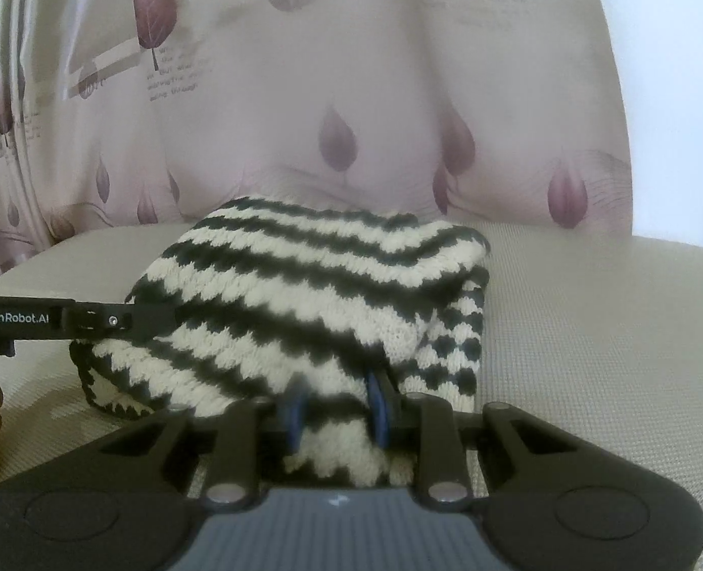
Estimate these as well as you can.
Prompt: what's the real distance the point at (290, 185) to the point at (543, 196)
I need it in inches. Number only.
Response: 12.8

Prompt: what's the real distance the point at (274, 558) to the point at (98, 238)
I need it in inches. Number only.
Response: 28.5

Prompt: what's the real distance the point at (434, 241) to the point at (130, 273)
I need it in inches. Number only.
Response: 12.6

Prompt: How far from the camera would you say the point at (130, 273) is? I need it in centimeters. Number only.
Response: 35.7

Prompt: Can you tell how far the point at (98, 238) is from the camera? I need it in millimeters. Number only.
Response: 587

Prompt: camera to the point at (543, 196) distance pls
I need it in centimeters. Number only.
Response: 39.0

